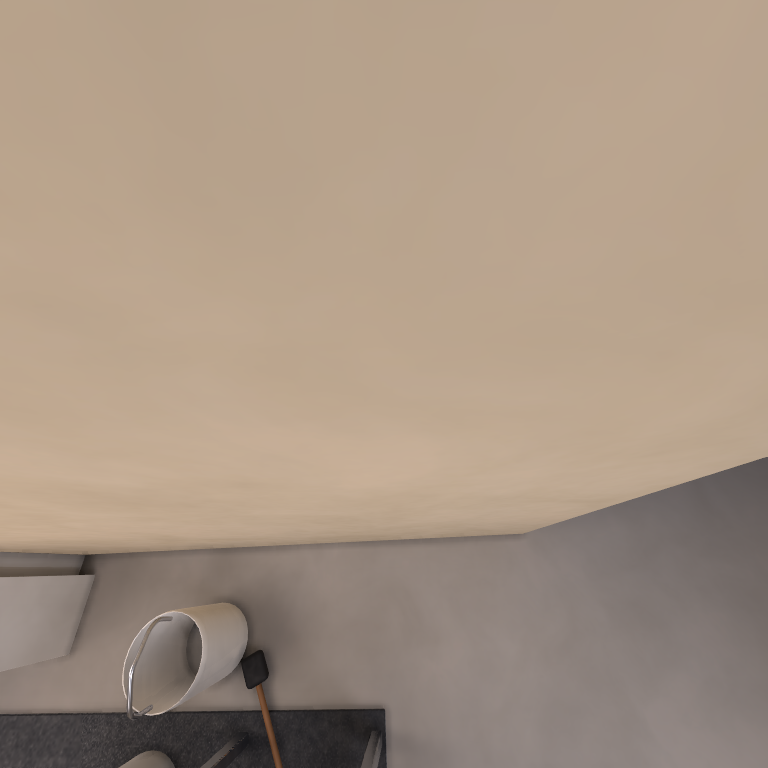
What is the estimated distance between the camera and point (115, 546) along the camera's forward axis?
1456mm

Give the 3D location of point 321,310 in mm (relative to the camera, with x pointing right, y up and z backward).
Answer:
(-34, 40, -182)

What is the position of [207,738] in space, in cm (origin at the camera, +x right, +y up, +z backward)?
(-75.4, -151.4, -141.7)

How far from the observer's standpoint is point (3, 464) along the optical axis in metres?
0.396

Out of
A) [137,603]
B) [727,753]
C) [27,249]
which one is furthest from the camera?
[137,603]

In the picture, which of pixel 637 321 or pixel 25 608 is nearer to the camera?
pixel 637 321

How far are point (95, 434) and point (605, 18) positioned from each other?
0.440m

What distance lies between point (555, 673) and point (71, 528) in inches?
73.71

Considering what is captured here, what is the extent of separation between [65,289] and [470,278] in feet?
0.651

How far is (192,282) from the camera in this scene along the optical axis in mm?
161

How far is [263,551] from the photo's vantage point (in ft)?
5.796

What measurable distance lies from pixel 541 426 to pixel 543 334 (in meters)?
0.175

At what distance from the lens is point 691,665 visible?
1395 millimetres

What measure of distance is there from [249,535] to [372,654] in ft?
2.776

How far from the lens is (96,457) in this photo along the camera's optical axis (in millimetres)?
386

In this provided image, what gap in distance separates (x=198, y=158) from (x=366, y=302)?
9.0 centimetres

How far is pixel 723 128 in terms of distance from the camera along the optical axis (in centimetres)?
11.1

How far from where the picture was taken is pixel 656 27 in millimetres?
89

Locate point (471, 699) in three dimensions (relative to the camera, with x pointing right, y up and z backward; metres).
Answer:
(0.372, -1.340, -1.410)

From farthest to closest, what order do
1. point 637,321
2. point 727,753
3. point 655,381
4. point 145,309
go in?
point 727,753
point 655,381
point 637,321
point 145,309

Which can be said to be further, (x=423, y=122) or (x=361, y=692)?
(x=361, y=692)

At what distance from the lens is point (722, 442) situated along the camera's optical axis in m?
0.426

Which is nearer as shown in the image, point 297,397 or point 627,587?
point 297,397
